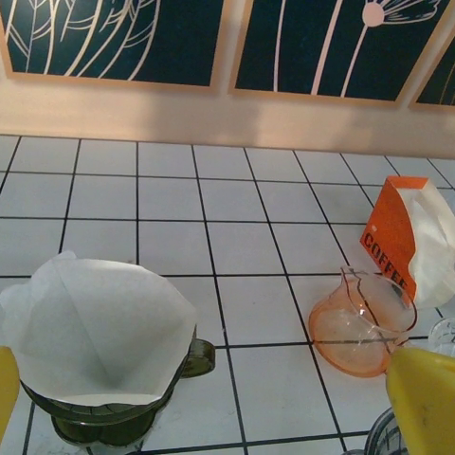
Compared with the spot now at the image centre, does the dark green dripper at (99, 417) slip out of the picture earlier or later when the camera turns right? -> earlier
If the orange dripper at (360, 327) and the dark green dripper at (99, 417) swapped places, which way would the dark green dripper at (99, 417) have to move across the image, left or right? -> right
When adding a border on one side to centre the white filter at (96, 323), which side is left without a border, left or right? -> right
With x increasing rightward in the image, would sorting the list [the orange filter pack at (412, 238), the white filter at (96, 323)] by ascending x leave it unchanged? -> no
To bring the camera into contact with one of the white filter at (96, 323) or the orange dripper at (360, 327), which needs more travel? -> the orange dripper
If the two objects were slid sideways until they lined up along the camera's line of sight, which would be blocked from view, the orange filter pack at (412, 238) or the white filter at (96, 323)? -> the orange filter pack
